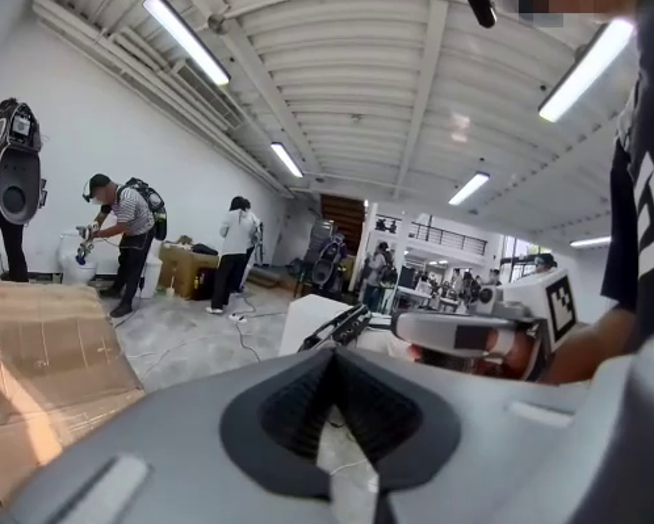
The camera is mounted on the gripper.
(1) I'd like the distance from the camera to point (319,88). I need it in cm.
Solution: 174.5 cm.
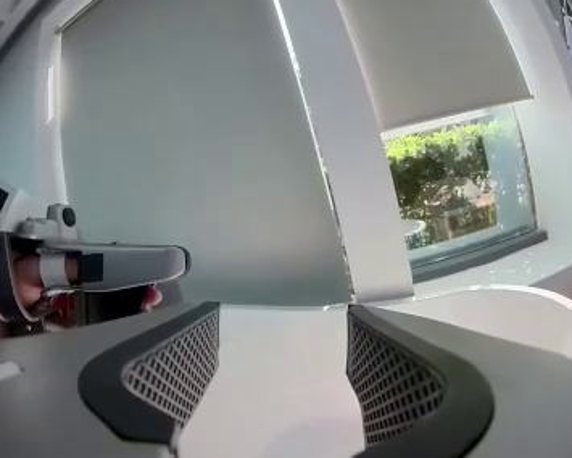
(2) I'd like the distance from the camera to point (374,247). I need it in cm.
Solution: 78.1 cm.
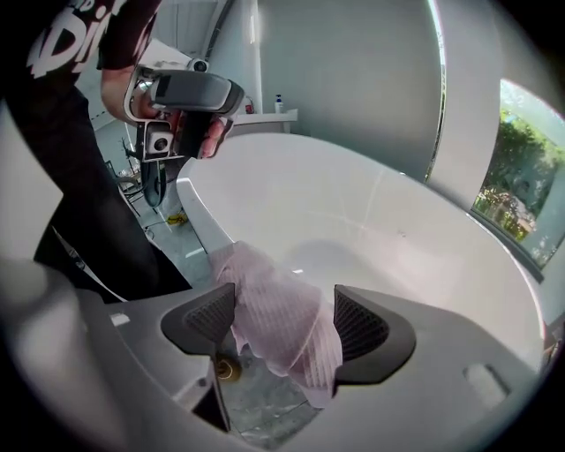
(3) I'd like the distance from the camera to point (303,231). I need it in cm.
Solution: 71.9 cm.
